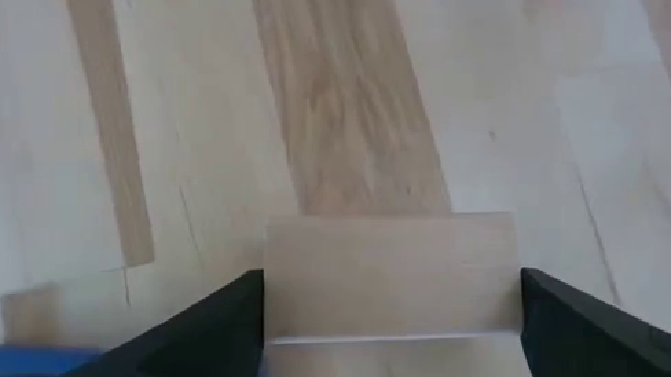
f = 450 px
Is the tan wooden block at (391, 274) farther from the camera than the point at (283, 72)? Write 1 for yes and 0 for no.
0

What's the depth of the point at (457, 279) in this frame? Roughly is fine.
The point at (457, 279) sits about 91 millimetres away.

Along the viewing direction, how far away is the point at (323, 249)? Roughly is fine.
The camera is 92 millimetres from the point at (323, 249).

Of the point at (212, 351) and the point at (351, 0), which one is farther from the camera?
The point at (351, 0) is the farther one.

What is the depth value of the point at (94, 289)? Roughly is fine.
Maybe 111 millimetres.

How distant is the tan wooden block at (391, 274) from the point at (323, 249)? Roughly is fine.
About 15 millimetres, straight-line.

How far off is the point at (659, 306) from the point at (457, 279)? Roughly is fine.
Roughly 67 millimetres in a straight line.

